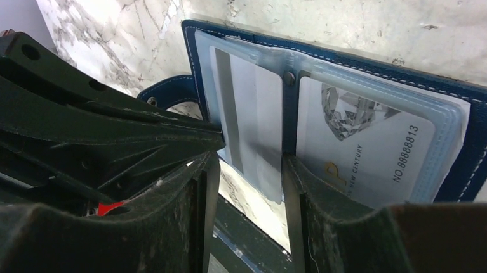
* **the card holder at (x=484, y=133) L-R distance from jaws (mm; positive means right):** +72
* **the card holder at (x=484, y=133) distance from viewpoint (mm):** 81
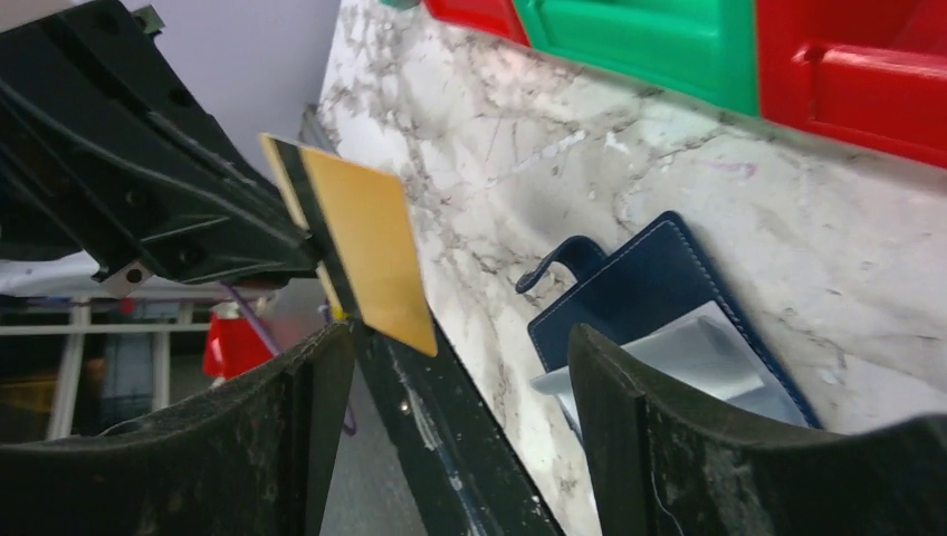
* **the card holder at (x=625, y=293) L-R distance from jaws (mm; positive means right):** +69
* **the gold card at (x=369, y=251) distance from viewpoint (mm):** 161
